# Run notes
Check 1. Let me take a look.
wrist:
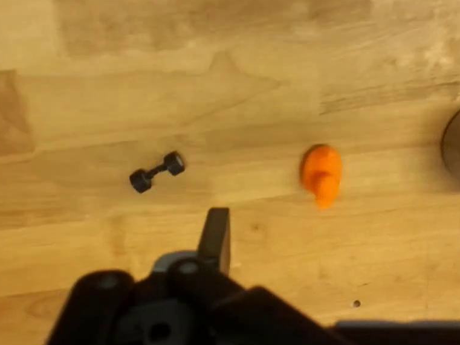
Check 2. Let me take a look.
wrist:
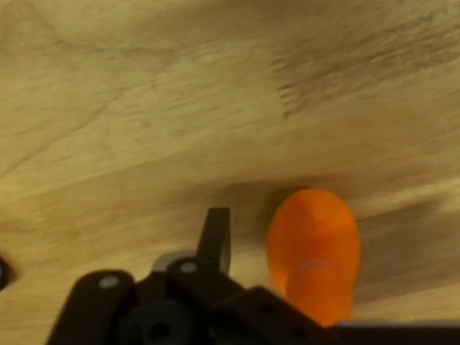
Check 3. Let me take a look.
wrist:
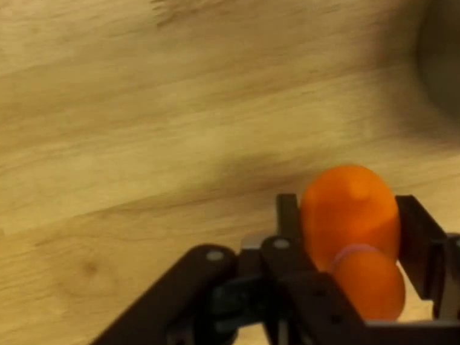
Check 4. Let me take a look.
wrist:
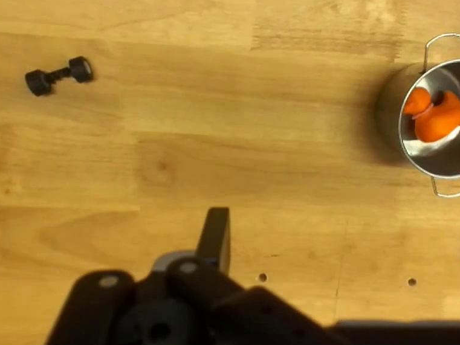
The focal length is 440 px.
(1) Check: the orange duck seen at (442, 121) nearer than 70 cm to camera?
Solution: yes
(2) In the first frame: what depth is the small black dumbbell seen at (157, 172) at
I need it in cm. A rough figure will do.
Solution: 44 cm
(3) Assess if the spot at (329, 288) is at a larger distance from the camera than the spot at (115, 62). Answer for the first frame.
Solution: yes
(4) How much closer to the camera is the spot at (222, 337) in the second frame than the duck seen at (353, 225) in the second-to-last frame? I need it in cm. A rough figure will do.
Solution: 5 cm
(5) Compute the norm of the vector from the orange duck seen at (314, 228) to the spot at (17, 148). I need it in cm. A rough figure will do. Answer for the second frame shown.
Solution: 12 cm
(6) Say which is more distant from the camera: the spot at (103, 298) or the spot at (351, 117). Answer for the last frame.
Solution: the spot at (351, 117)
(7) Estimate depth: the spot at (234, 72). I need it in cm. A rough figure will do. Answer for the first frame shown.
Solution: 40 cm
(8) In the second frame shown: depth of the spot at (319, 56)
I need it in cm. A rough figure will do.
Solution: 16 cm
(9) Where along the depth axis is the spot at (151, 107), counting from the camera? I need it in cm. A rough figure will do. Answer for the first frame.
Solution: 42 cm
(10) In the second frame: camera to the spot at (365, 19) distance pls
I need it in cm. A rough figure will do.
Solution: 16 cm
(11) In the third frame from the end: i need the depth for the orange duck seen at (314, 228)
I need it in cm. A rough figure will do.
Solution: 16 cm
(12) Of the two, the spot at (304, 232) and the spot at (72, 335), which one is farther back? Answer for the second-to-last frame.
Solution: the spot at (72, 335)
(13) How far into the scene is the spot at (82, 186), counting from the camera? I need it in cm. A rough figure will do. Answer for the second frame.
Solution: 19 cm
